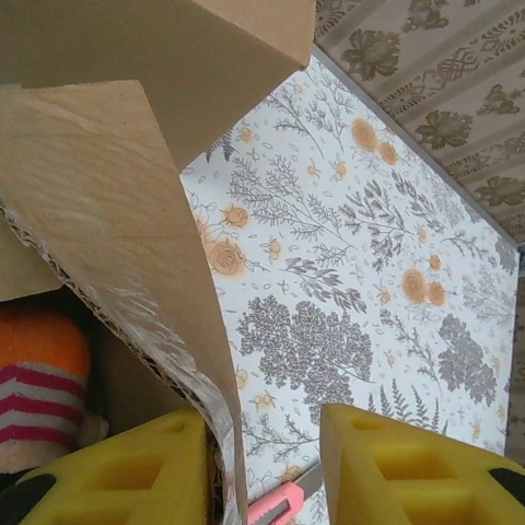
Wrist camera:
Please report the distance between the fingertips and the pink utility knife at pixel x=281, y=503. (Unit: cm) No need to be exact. Roughly 29 cm
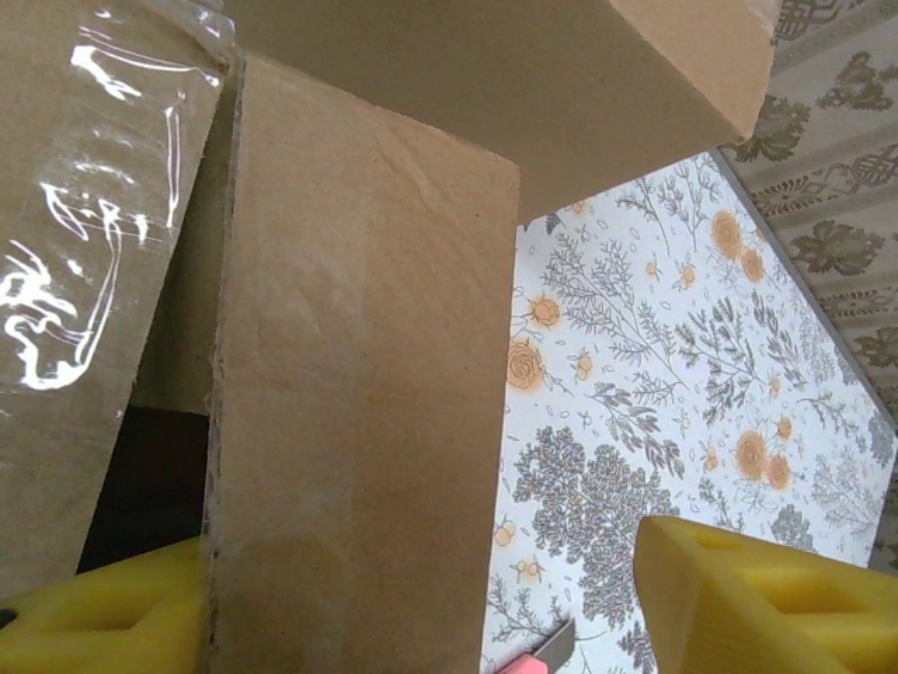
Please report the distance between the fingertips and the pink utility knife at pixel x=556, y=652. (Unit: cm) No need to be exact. Roughly 28 cm
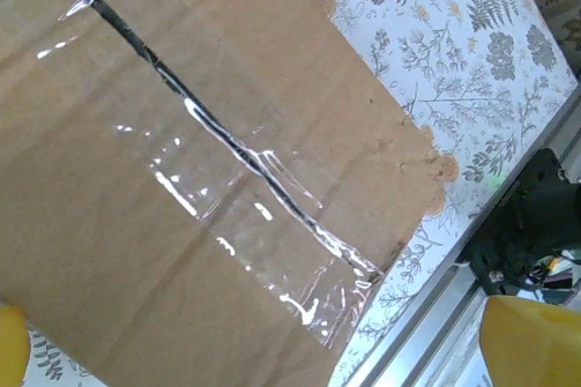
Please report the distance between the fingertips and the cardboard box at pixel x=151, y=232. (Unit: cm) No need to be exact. Roughly 4 cm
